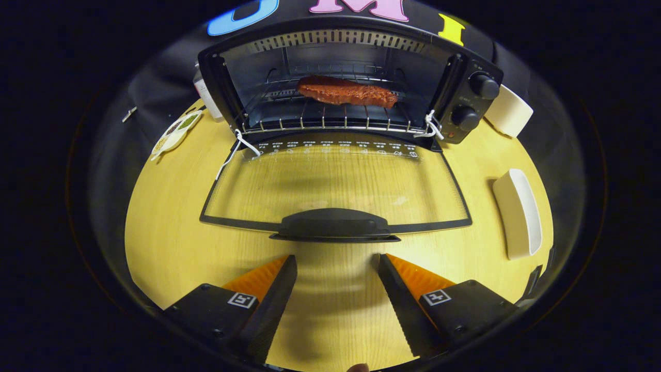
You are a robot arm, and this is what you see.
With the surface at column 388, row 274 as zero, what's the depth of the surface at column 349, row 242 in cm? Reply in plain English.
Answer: The depth gap between the surface at column 388, row 274 and the farther surface at column 349, row 242 is 4 cm.
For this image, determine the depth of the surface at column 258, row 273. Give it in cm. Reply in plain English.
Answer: Seen from the camera, the surface at column 258, row 273 lies at a depth of 11 cm.
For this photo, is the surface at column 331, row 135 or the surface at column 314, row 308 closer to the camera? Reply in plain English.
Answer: Of the two, the surface at column 331, row 135 and the surface at column 314, row 308, the one nearest the camera is the surface at column 314, row 308.
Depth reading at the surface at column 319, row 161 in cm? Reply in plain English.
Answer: Measured from the camera, the surface at column 319, row 161 is 20 cm away.
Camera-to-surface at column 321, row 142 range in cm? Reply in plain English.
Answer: Along the camera's viewing axis, the surface at column 321, row 142 is 22 cm out.
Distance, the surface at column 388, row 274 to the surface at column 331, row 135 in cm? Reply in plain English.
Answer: The real-world distance between the surface at column 388, row 274 and the surface at column 331, row 135 is approximately 20 cm.
